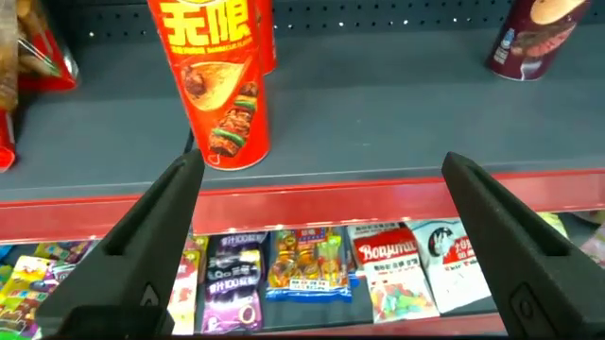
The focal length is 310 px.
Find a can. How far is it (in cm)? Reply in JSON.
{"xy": [206, 27], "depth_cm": 19.0}
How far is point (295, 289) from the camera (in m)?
0.587
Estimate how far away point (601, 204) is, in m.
0.282
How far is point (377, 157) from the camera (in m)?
0.280
